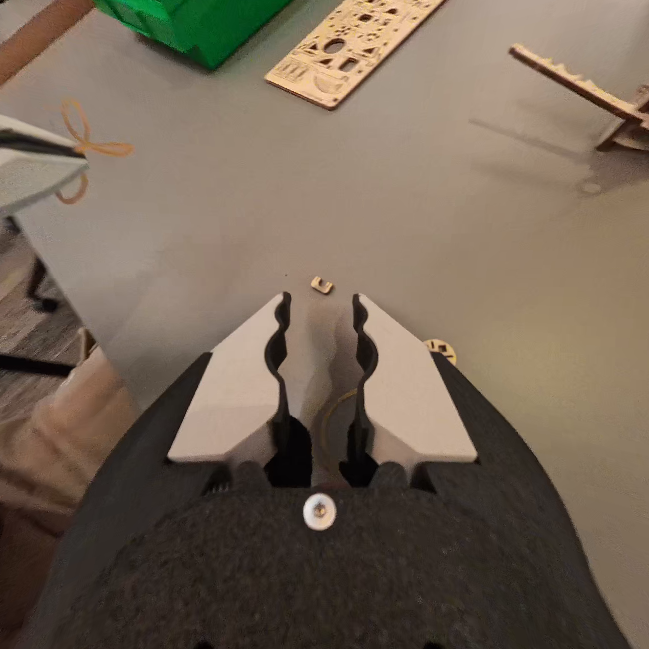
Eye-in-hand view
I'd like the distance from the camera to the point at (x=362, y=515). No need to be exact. Roughly 5 cm from the viewpoint.
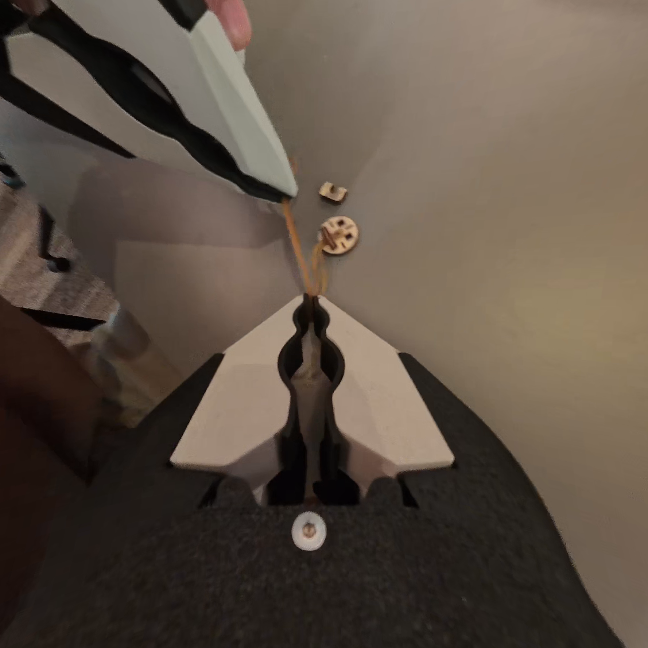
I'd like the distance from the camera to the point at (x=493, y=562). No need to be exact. Roughly 5 cm from the viewpoint.
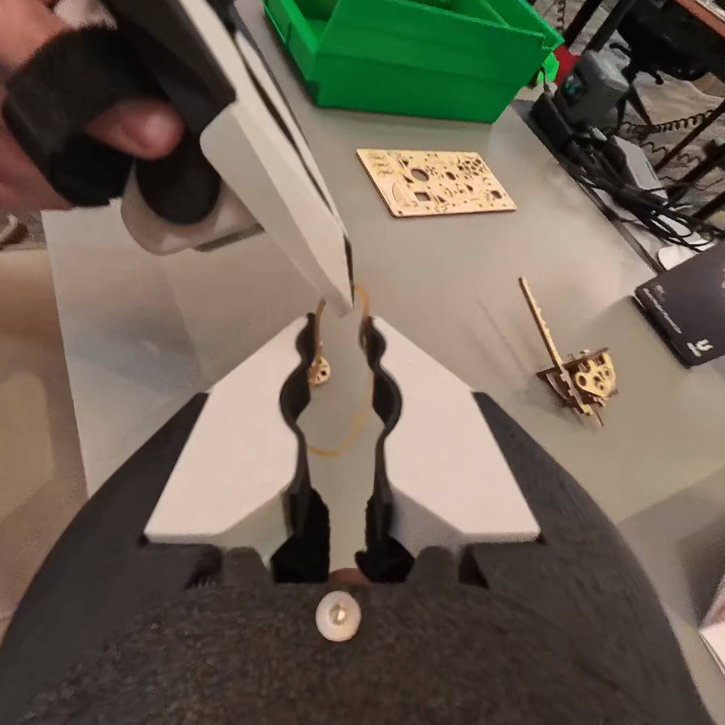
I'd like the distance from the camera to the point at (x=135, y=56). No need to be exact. Roughly 9 cm from the viewpoint.
